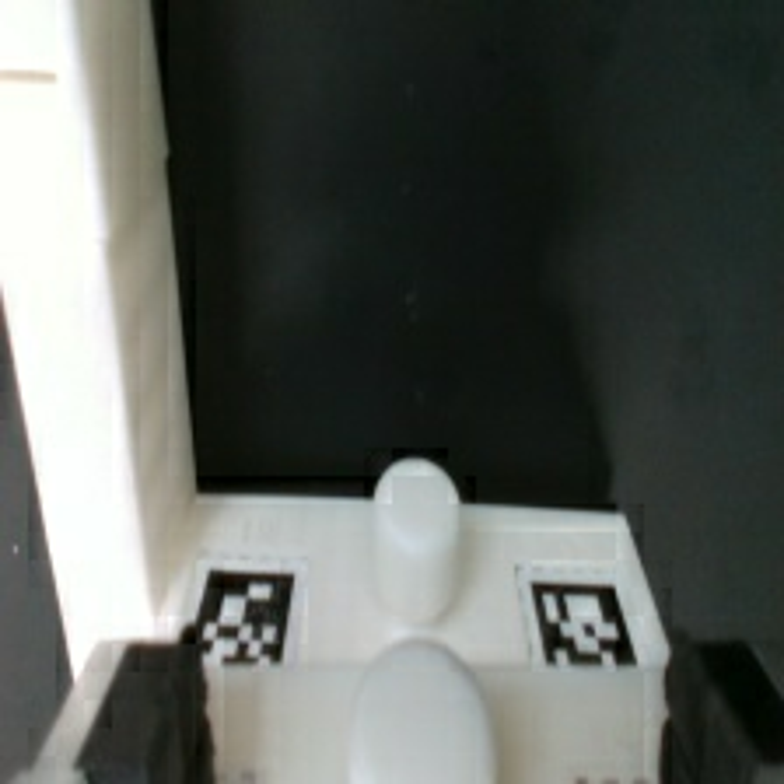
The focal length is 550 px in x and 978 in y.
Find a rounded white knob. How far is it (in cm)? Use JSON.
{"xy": [418, 509], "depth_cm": 12.0}
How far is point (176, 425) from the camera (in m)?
0.135
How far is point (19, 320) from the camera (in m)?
0.104
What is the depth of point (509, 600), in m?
0.132
